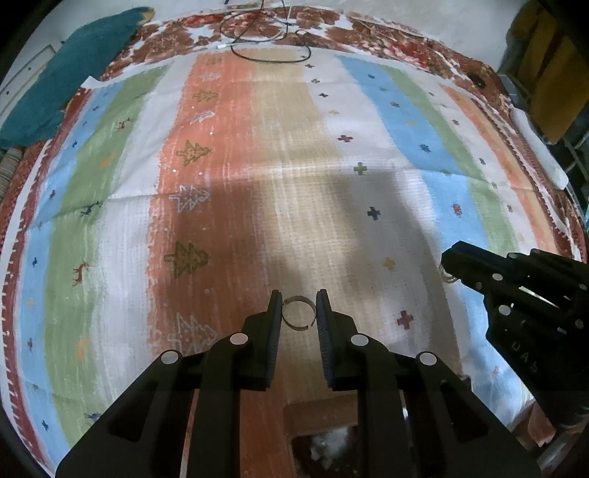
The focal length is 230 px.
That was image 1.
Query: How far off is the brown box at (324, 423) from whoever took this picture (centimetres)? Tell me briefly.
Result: The camera is 14.3 cm from the brown box at (324, 423).
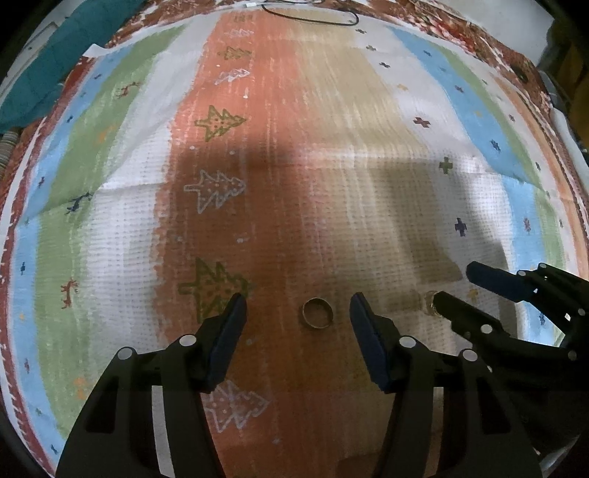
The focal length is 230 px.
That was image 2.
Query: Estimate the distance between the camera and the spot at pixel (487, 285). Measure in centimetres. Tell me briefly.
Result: 12.2 cm.
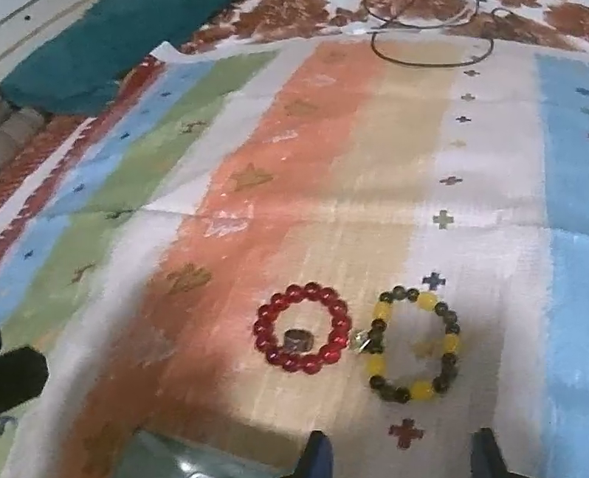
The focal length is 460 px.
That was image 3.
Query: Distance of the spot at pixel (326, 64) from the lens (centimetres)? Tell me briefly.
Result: Around 61.0 cm.
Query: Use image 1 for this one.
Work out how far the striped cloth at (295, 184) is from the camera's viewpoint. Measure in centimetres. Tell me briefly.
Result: Somewhere near 23.2 cm.
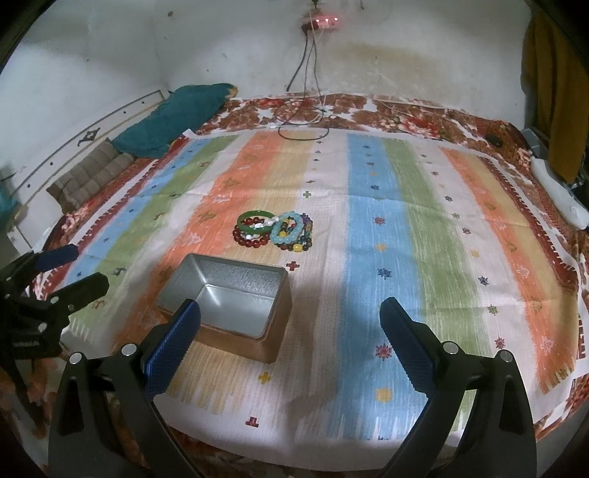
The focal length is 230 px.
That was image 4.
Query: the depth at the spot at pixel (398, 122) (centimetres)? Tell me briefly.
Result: The camera is 75.4 cm from the spot at pixel (398, 122).
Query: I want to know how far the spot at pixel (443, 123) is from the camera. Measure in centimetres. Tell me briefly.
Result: I'd estimate 71.5 cm.
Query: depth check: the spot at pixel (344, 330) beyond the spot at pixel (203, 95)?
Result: Nope.
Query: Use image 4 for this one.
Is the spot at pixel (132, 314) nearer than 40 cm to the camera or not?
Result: Yep.
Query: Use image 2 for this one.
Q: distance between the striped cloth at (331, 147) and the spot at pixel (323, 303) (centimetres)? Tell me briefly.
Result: It's about 11.3 cm.
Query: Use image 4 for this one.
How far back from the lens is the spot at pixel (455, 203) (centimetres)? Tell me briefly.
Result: It's about 41.9 cm away.
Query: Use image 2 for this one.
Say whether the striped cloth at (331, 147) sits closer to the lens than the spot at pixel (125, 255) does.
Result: Nope.
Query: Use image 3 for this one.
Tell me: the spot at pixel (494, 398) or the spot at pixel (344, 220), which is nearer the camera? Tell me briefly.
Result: The nearer one is the spot at pixel (494, 398).
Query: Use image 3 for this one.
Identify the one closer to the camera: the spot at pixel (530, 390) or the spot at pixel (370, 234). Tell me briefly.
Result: The spot at pixel (530, 390) sits closer.
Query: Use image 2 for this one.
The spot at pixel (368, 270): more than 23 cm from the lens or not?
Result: Nope.
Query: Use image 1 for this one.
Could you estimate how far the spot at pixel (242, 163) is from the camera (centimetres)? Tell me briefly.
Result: I'd say 23.4 cm.
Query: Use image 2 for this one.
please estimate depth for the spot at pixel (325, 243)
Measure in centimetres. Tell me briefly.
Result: Looks like 14.0 cm.
